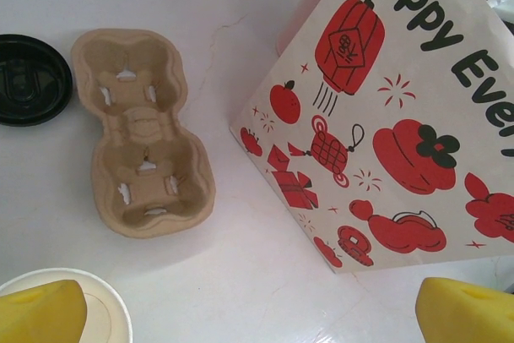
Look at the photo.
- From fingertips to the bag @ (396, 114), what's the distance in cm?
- 17.7 centimetres.
